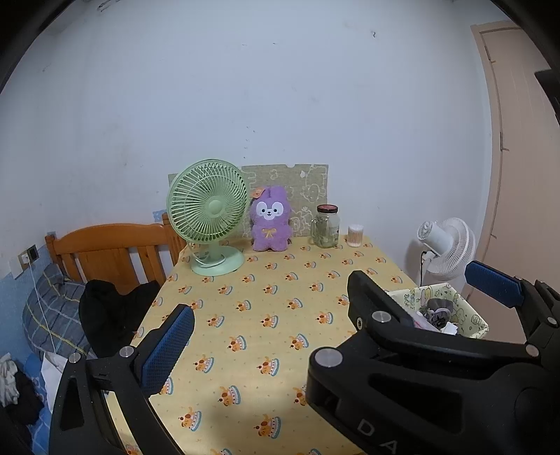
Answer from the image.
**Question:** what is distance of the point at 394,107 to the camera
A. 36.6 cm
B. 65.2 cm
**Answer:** B

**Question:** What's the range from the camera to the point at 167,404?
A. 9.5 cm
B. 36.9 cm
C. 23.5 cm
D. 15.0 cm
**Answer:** C

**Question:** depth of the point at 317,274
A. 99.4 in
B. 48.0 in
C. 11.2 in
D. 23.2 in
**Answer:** D

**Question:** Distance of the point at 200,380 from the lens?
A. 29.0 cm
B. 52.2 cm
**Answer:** A

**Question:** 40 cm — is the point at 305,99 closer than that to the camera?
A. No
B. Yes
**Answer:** A

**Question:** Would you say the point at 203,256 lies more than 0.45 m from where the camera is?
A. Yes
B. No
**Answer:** A

